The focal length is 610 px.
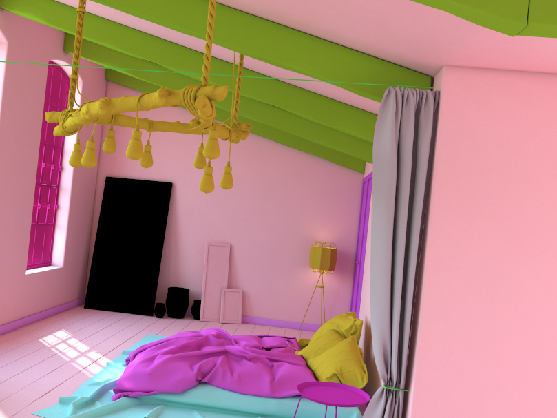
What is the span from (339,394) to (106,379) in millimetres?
2519

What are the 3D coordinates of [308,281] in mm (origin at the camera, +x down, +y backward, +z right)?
(1201, -10105, 495)

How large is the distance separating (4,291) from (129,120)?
4.13m

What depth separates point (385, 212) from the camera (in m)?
4.16

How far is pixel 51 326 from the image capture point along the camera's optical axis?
8.25m

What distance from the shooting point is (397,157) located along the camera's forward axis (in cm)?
421

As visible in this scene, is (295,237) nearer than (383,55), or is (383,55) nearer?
(383,55)

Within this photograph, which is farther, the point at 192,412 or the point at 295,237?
the point at 295,237

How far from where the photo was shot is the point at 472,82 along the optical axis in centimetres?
405

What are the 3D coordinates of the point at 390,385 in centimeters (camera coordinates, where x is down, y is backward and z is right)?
(120, -422, 76)

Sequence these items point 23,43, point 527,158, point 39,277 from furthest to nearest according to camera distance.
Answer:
1. point 39,277
2. point 23,43
3. point 527,158

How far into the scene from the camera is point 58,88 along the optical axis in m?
8.94

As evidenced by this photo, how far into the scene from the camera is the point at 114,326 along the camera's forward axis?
343 inches

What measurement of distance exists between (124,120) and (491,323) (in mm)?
2941

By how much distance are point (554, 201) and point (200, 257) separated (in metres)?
6.98

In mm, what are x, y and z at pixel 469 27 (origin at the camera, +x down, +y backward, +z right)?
(-968, -3293, 1017)

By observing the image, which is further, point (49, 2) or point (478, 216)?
point (49, 2)

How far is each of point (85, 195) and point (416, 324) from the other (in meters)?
7.11

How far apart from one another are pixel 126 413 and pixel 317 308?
5232 mm

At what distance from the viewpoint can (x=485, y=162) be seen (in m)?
4.04

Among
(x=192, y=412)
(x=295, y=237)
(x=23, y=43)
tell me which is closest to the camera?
(x=192, y=412)

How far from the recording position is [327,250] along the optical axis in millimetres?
9589

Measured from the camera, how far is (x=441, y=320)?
4.04m
